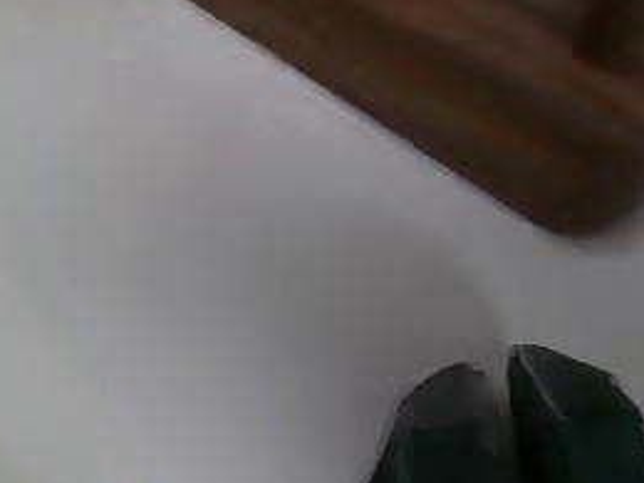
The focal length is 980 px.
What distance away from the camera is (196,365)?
106mm

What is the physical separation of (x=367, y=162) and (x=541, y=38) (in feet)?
0.083

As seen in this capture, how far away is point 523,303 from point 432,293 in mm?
10

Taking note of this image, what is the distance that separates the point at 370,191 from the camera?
0.116 m

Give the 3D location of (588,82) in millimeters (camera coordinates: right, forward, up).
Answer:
(31, 115, 19)

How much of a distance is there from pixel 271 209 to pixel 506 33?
0.035m

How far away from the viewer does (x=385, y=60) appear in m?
0.121

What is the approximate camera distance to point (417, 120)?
12.0 centimetres

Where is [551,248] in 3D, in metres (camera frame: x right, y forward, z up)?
(0.026, 0.111, -0.001)

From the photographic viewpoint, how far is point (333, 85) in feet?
0.407

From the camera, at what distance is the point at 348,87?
12.3 cm

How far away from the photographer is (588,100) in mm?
114

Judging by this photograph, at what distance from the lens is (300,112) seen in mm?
121

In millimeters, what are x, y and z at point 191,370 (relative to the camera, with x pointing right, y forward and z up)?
(-14, 106, -14)

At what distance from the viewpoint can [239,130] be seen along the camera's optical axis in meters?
0.120
